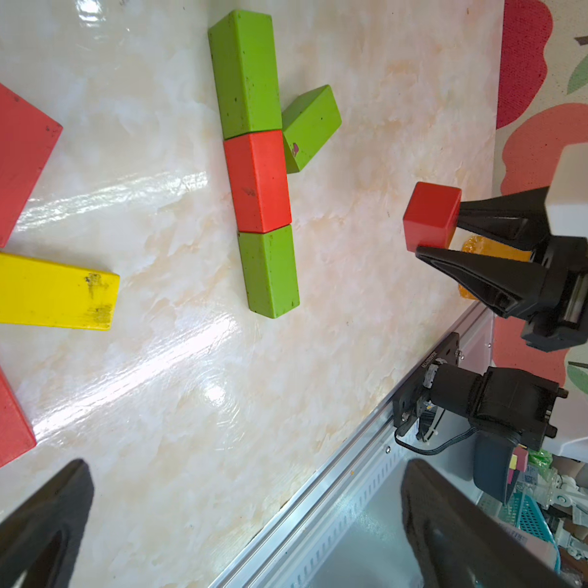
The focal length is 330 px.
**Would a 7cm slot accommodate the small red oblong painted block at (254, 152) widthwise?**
Yes.

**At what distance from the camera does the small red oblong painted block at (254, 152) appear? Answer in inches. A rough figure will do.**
The small red oblong painted block at (254, 152) lies at roughly 8in from the camera.

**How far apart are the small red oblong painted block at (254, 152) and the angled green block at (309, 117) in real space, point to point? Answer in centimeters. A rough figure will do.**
In the real scene, the small red oblong painted block at (254, 152) and the angled green block at (309, 117) are separated by 6cm, point to point.

